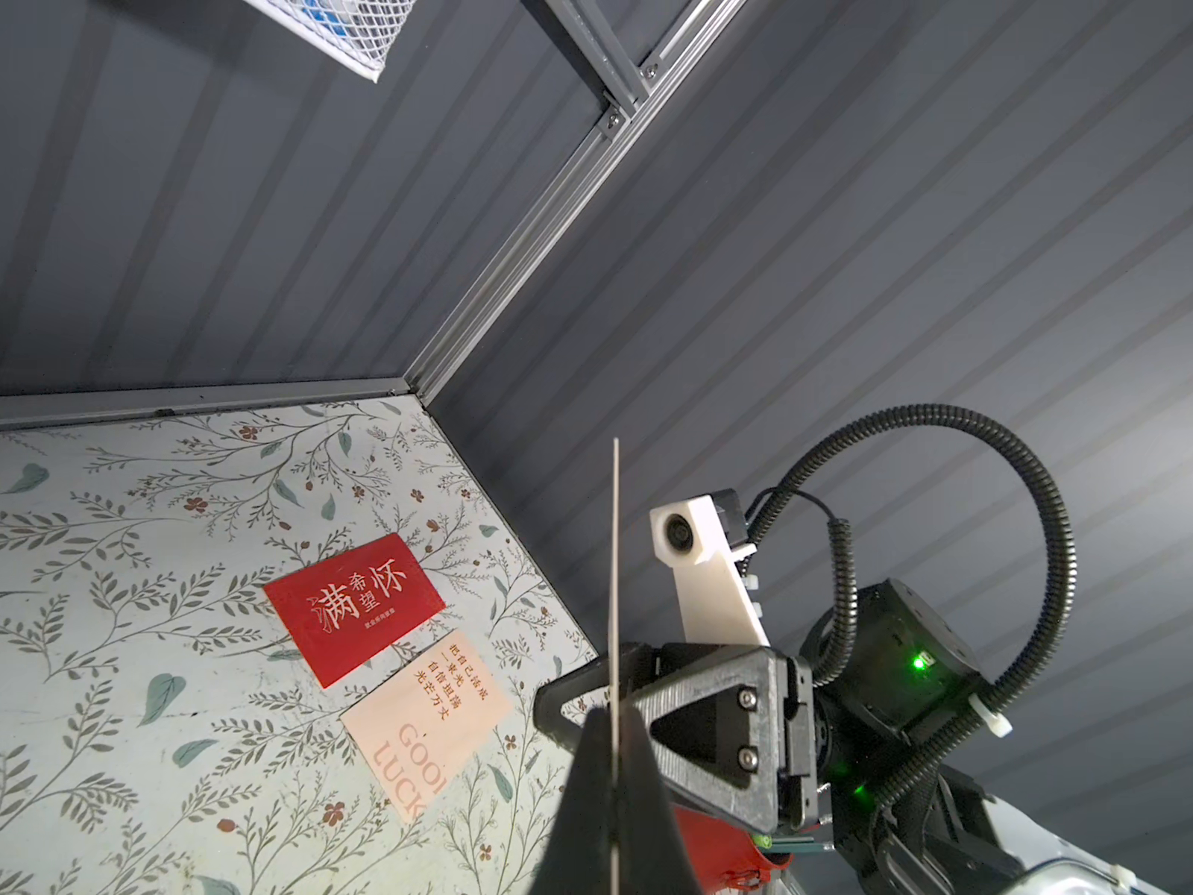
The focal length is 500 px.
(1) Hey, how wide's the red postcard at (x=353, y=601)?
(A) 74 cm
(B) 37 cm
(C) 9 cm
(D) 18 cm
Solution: (C) 9 cm
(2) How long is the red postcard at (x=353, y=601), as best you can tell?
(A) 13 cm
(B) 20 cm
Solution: (A) 13 cm
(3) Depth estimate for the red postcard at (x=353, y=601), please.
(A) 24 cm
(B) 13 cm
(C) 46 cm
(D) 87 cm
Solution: (C) 46 cm
